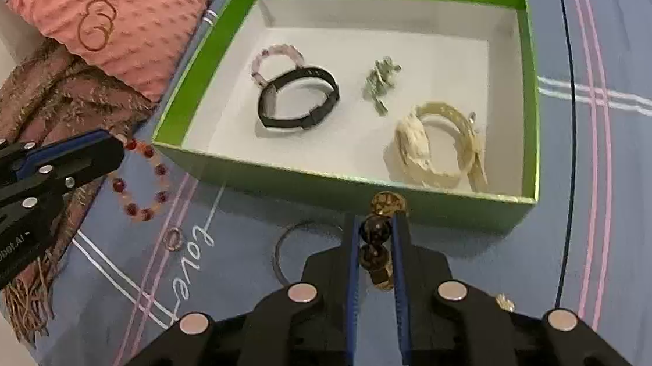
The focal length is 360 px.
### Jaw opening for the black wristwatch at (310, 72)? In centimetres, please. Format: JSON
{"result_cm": 7.0}

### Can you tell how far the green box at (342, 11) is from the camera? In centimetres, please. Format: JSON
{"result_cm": 36.0}

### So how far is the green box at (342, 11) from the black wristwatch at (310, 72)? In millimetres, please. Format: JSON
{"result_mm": 85}

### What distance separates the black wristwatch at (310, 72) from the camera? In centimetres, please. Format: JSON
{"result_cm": 32.1}

